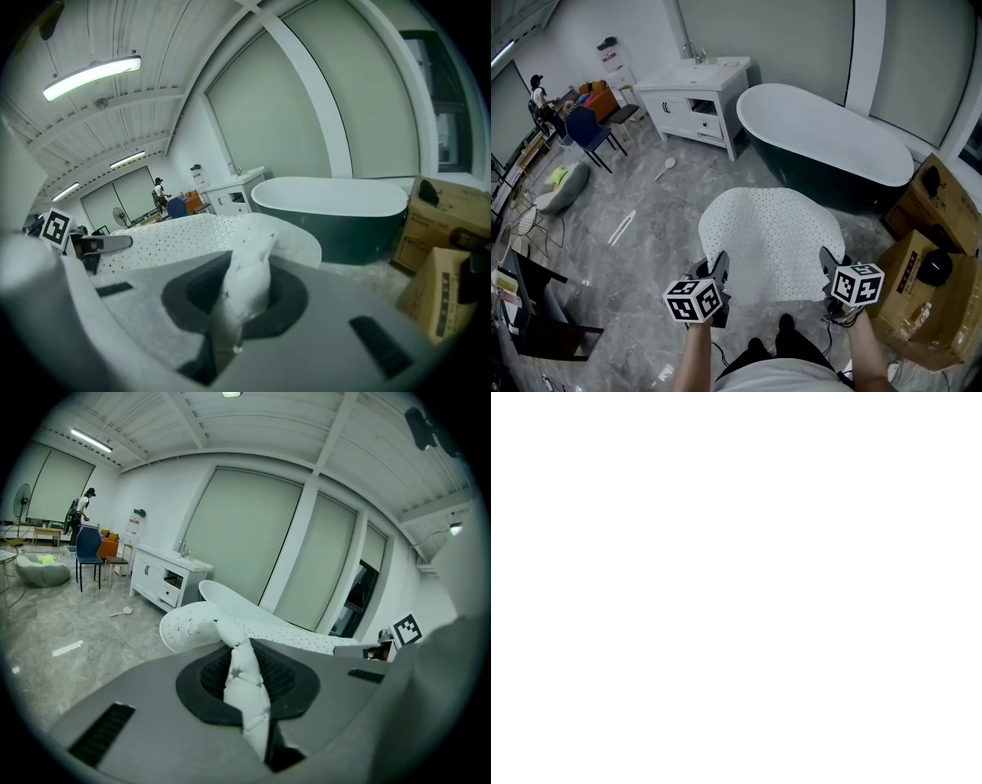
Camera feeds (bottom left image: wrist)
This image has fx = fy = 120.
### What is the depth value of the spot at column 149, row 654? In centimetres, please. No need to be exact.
Approximately 75 cm.

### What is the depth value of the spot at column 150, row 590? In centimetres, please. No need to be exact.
Approximately 123 cm.

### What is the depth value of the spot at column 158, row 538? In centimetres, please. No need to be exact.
Approximately 164 cm.

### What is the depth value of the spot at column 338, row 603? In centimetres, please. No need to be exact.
Approximately 134 cm.

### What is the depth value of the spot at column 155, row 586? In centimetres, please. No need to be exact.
Approximately 121 cm.

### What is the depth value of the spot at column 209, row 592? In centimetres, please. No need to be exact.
Approximately 122 cm.

